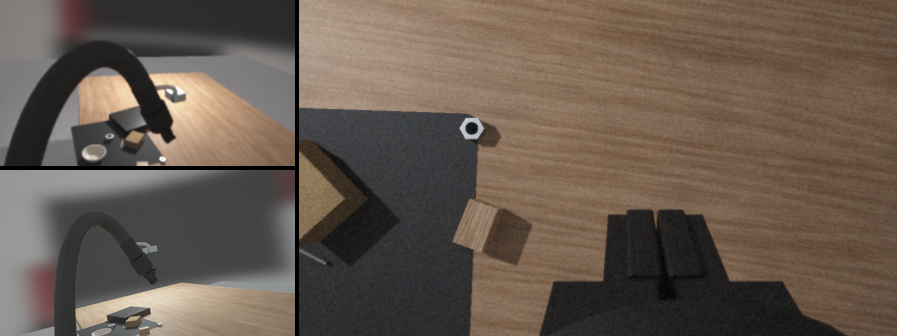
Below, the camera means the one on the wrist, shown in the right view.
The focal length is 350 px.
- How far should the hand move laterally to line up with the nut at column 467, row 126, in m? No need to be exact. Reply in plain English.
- I'd say 0.16 meters to the left.
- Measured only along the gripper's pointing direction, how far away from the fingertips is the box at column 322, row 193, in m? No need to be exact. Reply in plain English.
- 0.17 meters along the approach axis.
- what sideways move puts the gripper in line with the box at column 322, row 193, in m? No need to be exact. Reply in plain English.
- Roughly 0.27 meters to the left.
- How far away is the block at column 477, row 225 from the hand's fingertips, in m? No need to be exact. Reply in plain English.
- Close to 0.24 meters.
